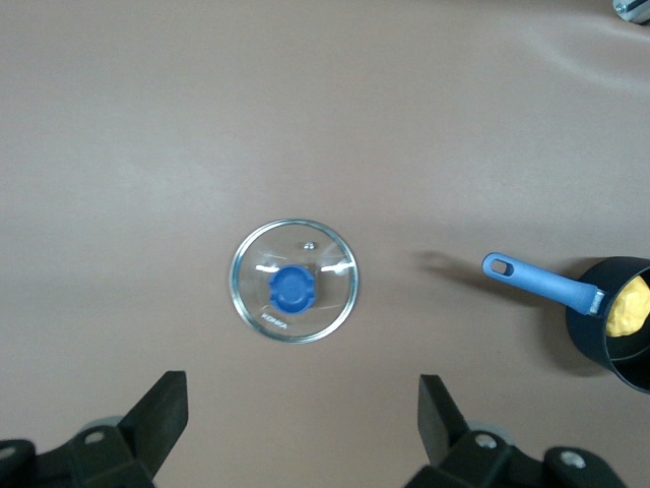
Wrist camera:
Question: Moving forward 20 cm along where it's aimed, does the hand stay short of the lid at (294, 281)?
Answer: yes

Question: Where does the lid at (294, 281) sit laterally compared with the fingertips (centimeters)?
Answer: 3.2 cm to the left

